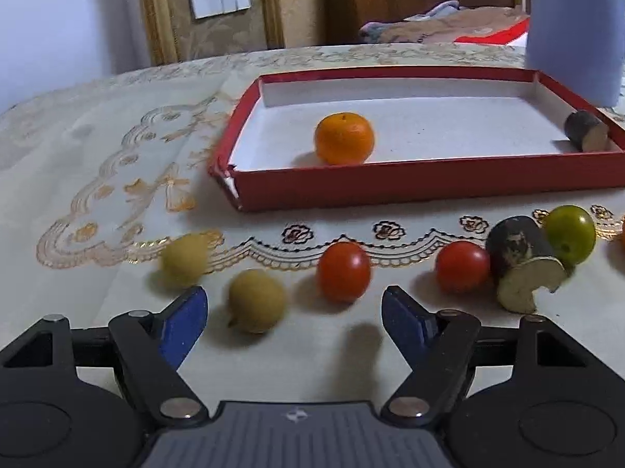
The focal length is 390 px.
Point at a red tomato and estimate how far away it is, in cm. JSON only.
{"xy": [345, 271], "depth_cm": 18.0}
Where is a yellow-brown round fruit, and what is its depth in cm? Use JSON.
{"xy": [256, 301], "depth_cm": 16.2}
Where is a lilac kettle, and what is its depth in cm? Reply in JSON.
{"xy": [578, 10], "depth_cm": 34.2}
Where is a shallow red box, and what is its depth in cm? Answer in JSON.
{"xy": [430, 182], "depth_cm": 23.2}
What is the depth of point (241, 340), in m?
0.171
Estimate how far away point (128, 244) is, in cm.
23.3
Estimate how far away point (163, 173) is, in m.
0.313
